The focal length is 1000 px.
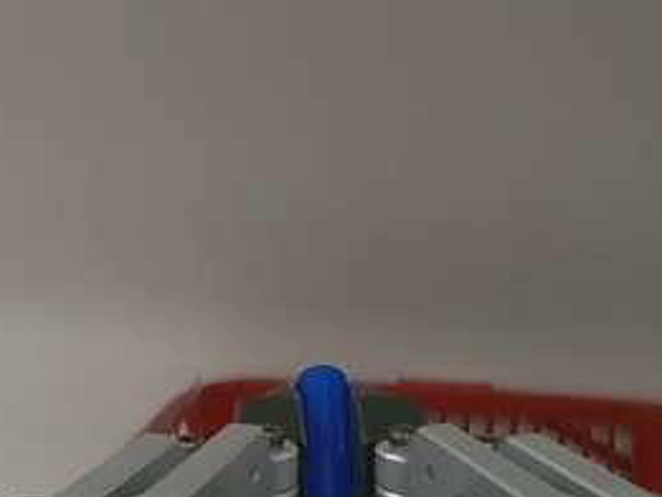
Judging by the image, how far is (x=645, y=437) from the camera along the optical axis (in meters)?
0.466

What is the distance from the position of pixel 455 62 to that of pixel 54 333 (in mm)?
247

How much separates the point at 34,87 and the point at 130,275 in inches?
4.19

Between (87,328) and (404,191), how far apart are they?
0.179 m

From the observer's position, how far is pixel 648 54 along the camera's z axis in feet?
1.470

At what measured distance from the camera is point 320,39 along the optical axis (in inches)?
18.27

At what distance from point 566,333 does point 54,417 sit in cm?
26.7

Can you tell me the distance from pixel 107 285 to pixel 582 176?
240 mm

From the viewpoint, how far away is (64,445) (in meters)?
0.528

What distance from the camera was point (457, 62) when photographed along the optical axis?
18.06 inches

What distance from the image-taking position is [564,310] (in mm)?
481

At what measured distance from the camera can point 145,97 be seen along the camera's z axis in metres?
0.482

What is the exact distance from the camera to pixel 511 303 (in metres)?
0.484

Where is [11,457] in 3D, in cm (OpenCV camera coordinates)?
(-17.3, 11.3, 53.5)

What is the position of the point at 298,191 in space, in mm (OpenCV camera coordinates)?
(-17, -28, 483)

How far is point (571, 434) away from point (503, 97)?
6.26 inches

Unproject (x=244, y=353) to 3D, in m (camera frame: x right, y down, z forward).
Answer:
(-0.044, 0.053, 0.505)

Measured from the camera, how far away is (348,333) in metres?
0.497
